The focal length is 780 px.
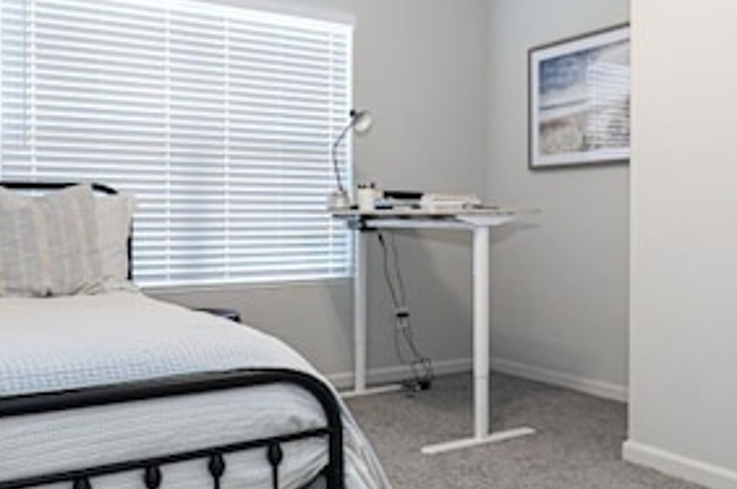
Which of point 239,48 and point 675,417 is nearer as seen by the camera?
point 675,417

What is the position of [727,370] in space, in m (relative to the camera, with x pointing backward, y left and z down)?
(-2.68, -1.22, 0.42)

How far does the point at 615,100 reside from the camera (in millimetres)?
3891

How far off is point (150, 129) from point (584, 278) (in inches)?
92.3

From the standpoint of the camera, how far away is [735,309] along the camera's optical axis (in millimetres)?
2644

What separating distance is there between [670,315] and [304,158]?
6.66 feet

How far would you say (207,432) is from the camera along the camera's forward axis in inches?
66.7

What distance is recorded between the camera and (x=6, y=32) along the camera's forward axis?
10.8ft

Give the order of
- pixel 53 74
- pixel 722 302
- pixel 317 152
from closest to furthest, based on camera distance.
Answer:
pixel 722 302
pixel 53 74
pixel 317 152

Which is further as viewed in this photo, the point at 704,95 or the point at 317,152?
the point at 317,152

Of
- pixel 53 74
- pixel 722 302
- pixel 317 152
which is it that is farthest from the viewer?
pixel 317 152

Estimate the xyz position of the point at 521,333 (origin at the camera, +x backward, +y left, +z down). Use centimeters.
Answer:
(-455, -89, 50)

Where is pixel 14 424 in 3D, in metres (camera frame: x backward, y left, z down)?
(-1.49, 0.67, 0.34)

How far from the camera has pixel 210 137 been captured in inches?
151

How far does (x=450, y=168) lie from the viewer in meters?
4.60

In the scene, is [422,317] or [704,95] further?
[422,317]

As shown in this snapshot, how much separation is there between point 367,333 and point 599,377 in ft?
4.07

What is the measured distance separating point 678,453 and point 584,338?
1.32m

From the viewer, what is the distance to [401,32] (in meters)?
4.37

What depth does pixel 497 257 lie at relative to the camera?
4.67 meters

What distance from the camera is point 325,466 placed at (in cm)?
186

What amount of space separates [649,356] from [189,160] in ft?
7.38

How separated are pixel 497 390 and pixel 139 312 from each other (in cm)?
243
